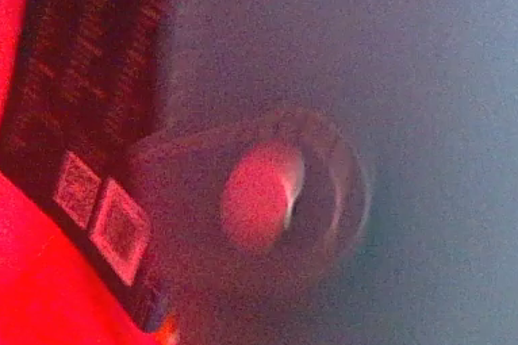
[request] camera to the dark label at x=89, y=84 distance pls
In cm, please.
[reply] 20.8 centimeters.
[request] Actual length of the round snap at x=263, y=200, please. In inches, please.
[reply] 0.5 inches.
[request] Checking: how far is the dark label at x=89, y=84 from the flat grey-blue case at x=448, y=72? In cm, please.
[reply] 19.0 centimeters.
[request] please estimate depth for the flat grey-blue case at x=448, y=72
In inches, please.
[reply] 2.2 inches.
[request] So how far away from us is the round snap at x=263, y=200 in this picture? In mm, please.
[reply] 60 millimeters.
